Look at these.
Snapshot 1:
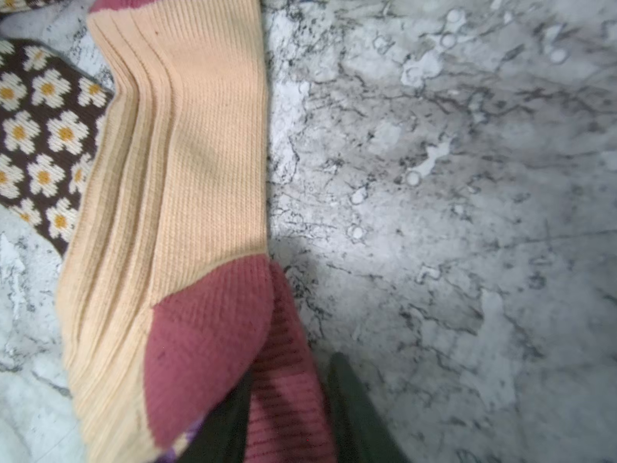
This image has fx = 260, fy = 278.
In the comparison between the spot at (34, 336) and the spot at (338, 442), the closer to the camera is the spot at (338, 442).
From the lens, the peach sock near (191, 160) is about 97 millimeters away.
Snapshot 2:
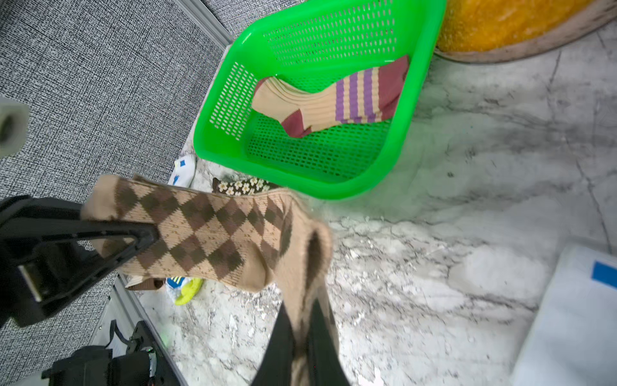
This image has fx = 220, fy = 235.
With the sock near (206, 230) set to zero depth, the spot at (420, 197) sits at 80 millimeters.
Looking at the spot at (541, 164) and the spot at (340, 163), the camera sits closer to the spot at (541, 164).
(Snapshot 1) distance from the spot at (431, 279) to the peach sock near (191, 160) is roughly 98 millimeters
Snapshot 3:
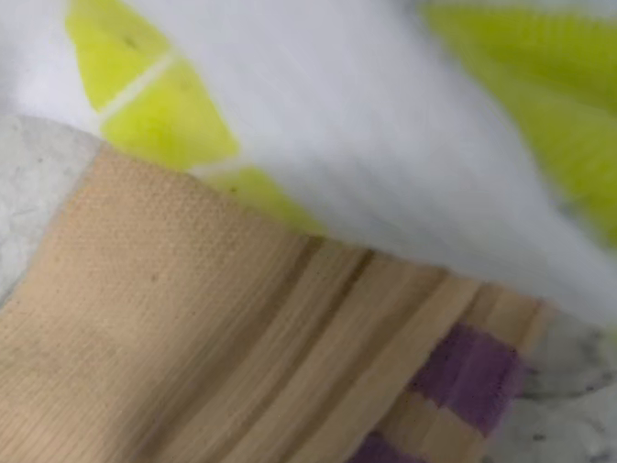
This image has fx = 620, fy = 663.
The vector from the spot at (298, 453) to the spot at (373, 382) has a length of 16 millimeters.
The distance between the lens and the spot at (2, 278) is 129 millimeters.
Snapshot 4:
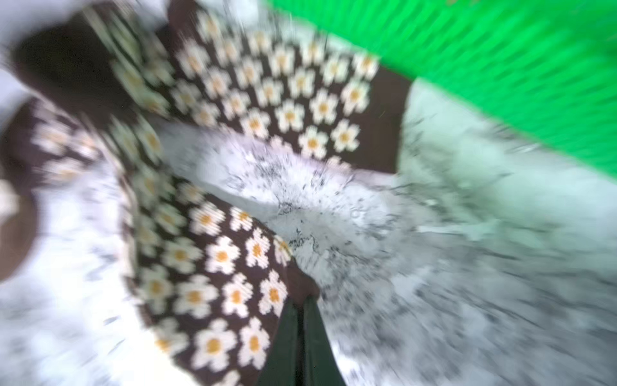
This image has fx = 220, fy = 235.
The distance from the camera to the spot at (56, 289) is 153 millimeters.
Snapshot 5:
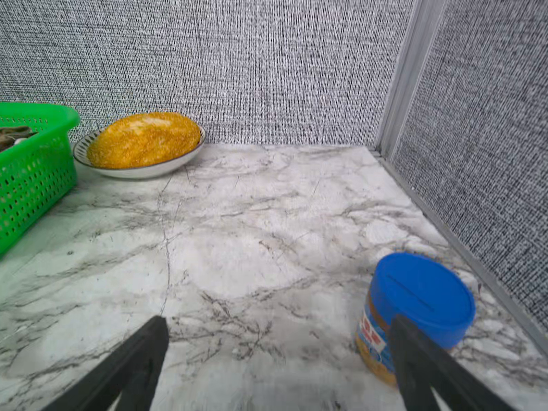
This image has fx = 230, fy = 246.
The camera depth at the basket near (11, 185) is 248 millimeters.
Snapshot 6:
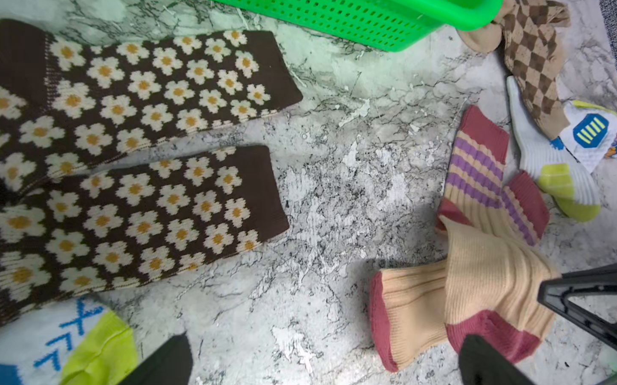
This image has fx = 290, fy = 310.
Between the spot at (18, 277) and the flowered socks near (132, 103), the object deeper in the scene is the flowered socks near (132, 103).
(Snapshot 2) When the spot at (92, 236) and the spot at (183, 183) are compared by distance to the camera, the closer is the spot at (92, 236).
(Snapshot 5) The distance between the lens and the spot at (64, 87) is 456 millimeters.
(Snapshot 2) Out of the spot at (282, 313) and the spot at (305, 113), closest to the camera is the spot at (282, 313).
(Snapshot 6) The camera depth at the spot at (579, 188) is 346 millimeters.
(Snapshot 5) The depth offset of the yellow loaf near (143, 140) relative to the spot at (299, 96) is -106 millimeters.
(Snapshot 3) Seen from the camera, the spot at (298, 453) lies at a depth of 98 millimeters.
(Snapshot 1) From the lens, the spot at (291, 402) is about 86 millimeters away.
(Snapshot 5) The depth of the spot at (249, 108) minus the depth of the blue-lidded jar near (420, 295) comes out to 326 millimeters.
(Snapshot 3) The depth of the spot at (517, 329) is 98 millimeters.
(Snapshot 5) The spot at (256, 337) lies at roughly 201 millimeters from the camera.
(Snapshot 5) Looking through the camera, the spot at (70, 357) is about 187 millimeters away.
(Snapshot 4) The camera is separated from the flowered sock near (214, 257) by 140 millimeters.
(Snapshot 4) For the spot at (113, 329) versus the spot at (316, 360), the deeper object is the spot at (113, 329).
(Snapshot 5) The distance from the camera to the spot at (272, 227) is 306 millimeters.
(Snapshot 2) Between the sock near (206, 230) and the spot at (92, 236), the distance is 81 millimeters.
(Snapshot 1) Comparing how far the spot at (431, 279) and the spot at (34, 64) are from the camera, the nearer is the spot at (431, 279).
